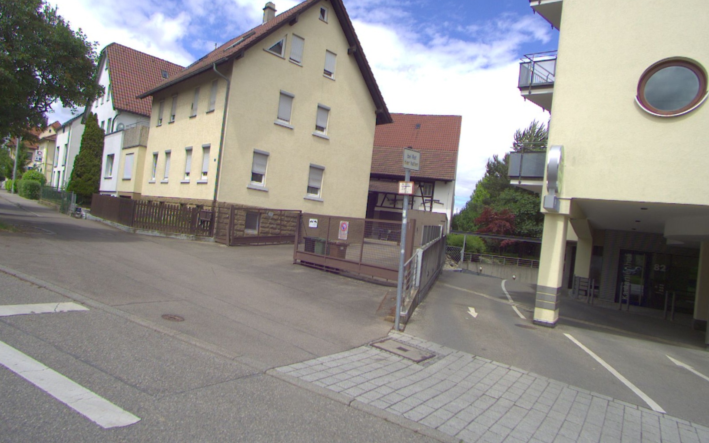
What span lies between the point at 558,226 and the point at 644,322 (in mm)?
6442

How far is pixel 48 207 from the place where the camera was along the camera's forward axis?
3042 cm

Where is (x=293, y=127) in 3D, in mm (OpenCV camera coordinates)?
(-2956, -4373, 20506)

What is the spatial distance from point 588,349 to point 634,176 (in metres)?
3.88

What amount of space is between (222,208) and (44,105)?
24.1ft

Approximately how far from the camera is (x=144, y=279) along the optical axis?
8317mm

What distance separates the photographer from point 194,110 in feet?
68.9

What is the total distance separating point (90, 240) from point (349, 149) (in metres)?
13.6

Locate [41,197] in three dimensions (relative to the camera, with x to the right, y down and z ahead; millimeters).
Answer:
(-26897, -1981, 35513)

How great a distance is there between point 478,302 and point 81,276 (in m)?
10.7

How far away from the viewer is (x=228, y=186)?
18.3 meters

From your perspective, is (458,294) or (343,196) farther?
(343,196)

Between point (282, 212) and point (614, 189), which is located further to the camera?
point (282, 212)

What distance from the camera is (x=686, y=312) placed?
18197mm

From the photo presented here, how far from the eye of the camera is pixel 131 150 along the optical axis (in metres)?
26.1

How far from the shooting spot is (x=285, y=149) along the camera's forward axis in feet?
66.7

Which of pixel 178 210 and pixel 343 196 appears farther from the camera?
pixel 343 196

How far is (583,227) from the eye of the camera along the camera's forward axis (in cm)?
1752

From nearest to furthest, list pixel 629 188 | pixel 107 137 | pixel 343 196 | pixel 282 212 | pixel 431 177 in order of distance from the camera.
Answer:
pixel 629 188
pixel 282 212
pixel 343 196
pixel 107 137
pixel 431 177

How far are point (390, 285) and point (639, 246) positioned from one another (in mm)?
13685

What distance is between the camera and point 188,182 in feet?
67.0

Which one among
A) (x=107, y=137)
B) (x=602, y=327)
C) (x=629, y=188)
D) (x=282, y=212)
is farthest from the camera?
(x=107, y=137)

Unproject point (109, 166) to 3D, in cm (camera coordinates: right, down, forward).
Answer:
(-1736, -377, 2955)
